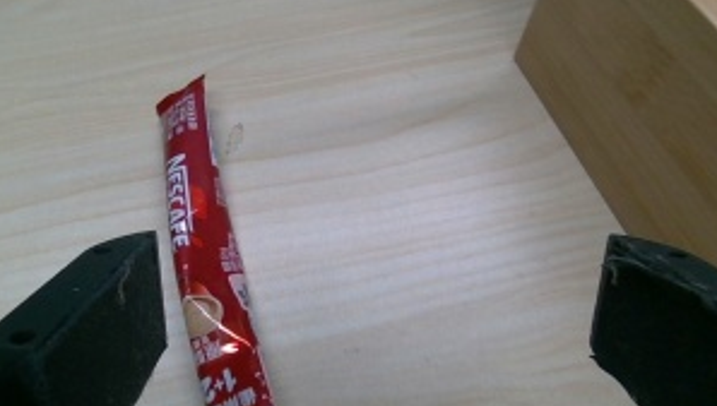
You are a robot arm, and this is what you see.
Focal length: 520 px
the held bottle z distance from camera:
Not in the image.
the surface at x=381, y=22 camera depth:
25.7 cm.
